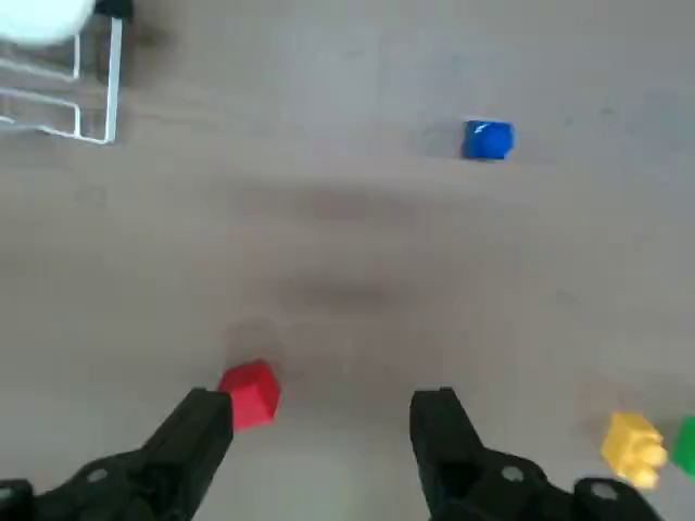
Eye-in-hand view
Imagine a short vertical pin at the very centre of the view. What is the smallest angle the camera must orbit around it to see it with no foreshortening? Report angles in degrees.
73°
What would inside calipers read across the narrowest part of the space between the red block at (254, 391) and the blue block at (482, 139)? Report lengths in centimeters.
29.5 cm
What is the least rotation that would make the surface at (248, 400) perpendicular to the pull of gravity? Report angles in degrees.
7°
